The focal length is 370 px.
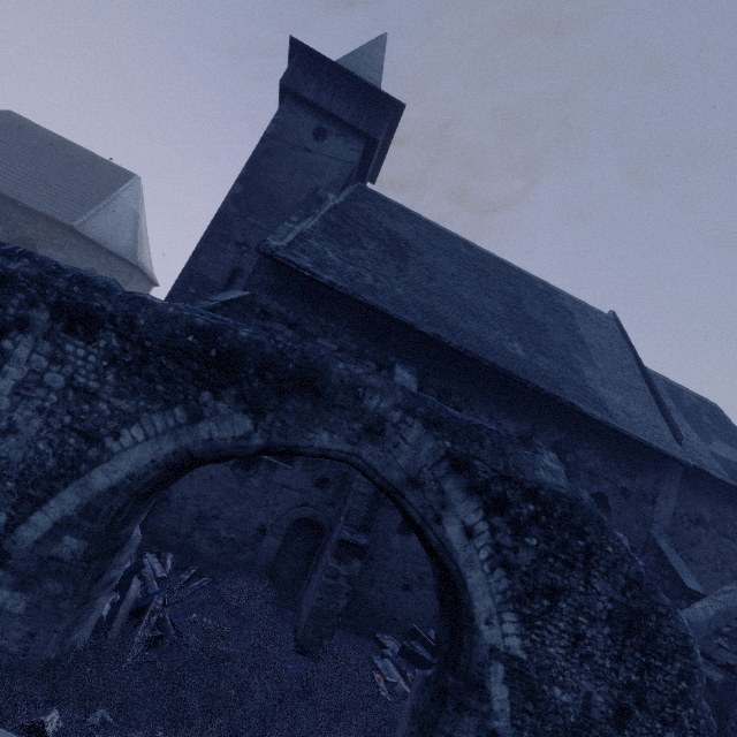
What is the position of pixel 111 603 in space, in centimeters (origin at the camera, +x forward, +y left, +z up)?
(539, 376, -344)

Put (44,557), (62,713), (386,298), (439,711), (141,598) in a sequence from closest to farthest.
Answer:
(62,713)
(44,557)
(439,711)
(141,598)
(386,298)

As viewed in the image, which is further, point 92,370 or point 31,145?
point 31,145

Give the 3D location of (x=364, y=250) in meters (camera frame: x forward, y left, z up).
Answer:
(11.13, 0.12, 3.57)

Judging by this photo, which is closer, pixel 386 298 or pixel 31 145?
pixel 386 298

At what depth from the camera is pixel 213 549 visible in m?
8.07

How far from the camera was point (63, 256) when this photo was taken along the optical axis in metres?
15.9

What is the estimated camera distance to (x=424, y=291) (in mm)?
10969

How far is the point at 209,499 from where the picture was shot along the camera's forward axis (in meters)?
8.19

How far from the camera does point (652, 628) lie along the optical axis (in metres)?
4.86

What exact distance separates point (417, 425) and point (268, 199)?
1020 centimetres

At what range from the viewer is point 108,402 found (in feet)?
14.7

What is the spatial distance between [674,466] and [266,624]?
11.8 m

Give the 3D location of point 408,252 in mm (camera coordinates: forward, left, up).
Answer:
(12273, -1323, 3855)

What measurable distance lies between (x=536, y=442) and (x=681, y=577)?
15.4 ft

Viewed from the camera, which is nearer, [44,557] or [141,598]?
[44,557]

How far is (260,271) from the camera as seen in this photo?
9.11m

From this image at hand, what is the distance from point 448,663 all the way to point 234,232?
11.8 metres

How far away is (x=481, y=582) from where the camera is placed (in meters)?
4.69

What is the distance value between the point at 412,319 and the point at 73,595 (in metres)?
7.82

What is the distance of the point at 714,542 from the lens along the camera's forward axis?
444 inches

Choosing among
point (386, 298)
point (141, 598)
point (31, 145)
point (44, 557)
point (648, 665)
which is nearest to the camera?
point (44, 557)

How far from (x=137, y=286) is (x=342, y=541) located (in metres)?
17.9
